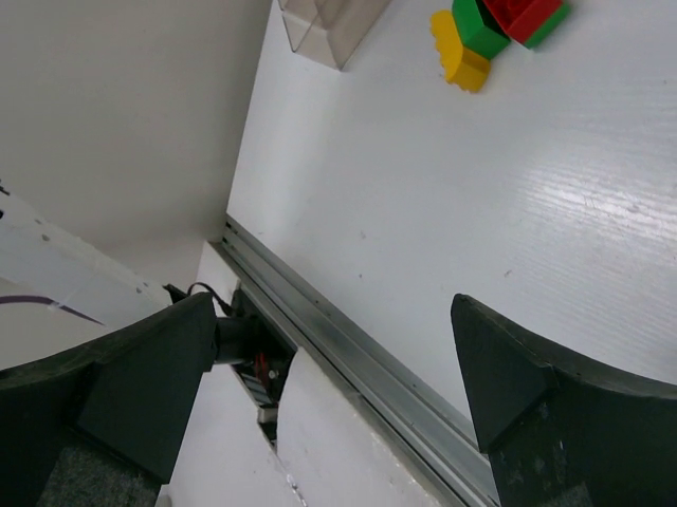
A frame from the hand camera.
left or right to line up w/ the yellow lego at pixel <467, 69>? Return JSON.
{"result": "right"}

Check whether the green lego at pixel <482, 36> sits less than 8 in away from the jaw tips. Return JSON.
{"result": false}

How far must the arm move sideways so the gripper is aligned with the red lego at pixel <520, 18> in inches? Return JSON. Positive means right.
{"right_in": 4.4}

